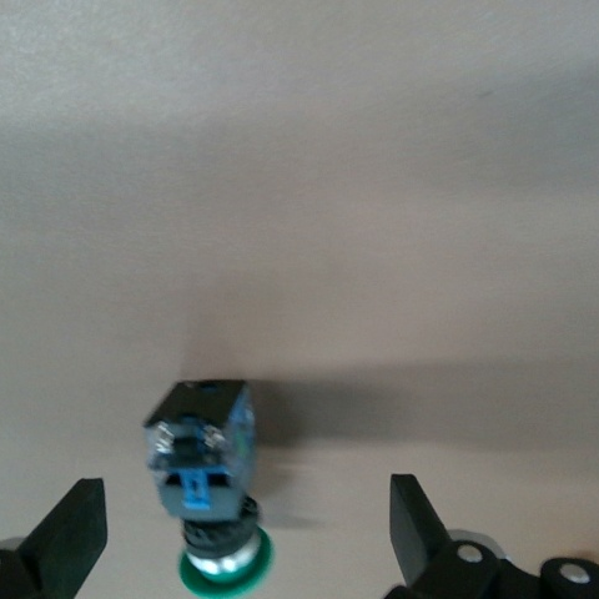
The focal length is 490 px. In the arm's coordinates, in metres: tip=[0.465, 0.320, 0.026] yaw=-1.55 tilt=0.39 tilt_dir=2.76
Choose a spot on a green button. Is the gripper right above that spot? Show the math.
Green button: pixel (204, 482)
Going straight down, the gripper lands at: (251, 482)
Error right in the picture ≈ -0.013 m
Error up in the picture ≈ 0.009 m
Picture right, in the arm's axes = (cos(yaw), sin(yaw)) = (cos(-1.55), sin(-1.55)) = (0.021, -1.000)
Picture up, in the arm's axes = (-sin(yaw), cos(yaw)) = (1.000, 0.021)
Move = error right * picture right + error up * picture up = -0.013 * (0.021, -1.000) + 0.009 * (1.000, 0.021) = (0.009, 0.013) m
New position = tip + move = (0.465, 0.320) + (0.009, 0.013) = (0.474, 0.333) m
Distance to move = sqrt(0.009^2 + 0.013^2) = 0.016 m
Lined up (within 0.02 m)? 0.016 < 0.02, so yes
